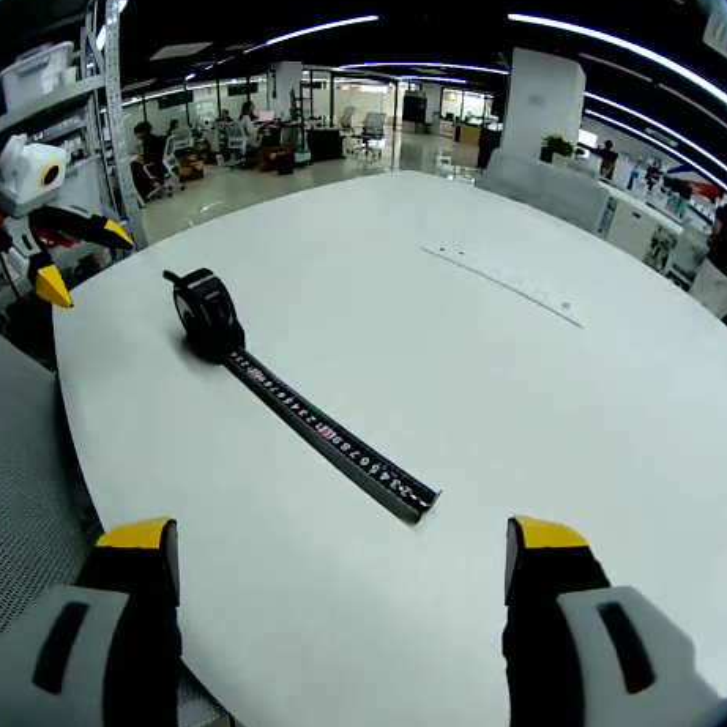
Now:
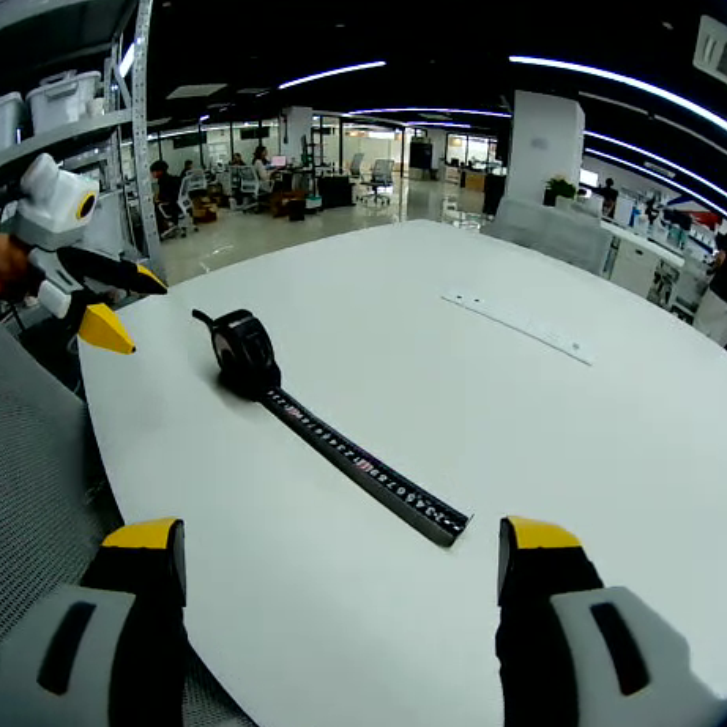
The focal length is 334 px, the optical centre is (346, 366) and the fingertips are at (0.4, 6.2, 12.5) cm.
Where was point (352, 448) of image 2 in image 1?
[314, 413]
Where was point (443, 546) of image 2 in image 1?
[409, 523]
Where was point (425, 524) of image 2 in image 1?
[389, 498]
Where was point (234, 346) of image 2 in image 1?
[193, 307]
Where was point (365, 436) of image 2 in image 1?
[330, 402]
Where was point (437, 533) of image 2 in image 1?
[402, 509]
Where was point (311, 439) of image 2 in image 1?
[273, 403]
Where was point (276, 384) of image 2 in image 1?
[240, 344]
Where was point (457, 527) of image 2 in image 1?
[424, 503]
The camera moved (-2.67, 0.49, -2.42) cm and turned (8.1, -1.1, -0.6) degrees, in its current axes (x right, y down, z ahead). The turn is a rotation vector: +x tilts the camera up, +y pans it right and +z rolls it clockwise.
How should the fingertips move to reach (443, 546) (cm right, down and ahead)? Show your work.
Match in image 1: (409, 523)
Lens distortion: too large to triangulate
Depth ≈ 22.9 cm
Right of the camera ≈ 7.7 cm
Down from the camera ≈ 14.2 cm
Offset = (right, down, depth) - fingertips = (7.7, 14.2, 22.9) - (0.4, 6.2, 12.5) = (7.3, 8.0, 10.4) cm
Is that point where the fingertips would close? no
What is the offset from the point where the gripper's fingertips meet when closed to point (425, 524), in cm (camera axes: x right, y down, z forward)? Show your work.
Match in image 1: (389, 498)
Lens distortion: too large to triangulate
Depth ≈ 23.7 cm
Right of the camera ≈ 6.2 cm
Down from the camera ≈ 12.4 cm
Offset = (right, down, depth) - fingertips = (6.2, 12.4, 23.7) - (0.4, 6.2, 12.5) = (5.8, 6.2, 11.2) cm
Is that point where the fingertips would close? no
